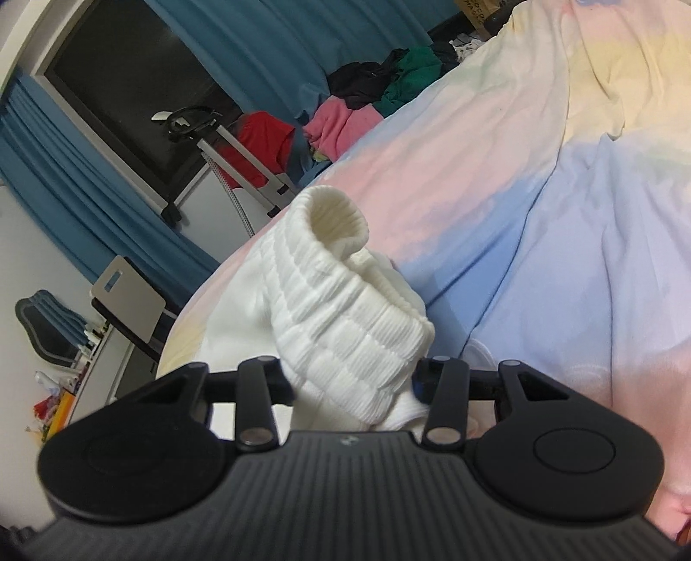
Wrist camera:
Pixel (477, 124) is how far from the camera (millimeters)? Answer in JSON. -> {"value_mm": 389}
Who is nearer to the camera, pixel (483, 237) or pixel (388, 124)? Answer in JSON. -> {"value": "pixel (483, 237)"}
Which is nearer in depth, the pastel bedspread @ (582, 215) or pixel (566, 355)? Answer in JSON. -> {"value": "pixel (566, 355)"}
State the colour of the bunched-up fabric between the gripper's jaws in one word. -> White
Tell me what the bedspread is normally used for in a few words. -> Covering a bed
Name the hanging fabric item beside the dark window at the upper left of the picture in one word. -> Curtain
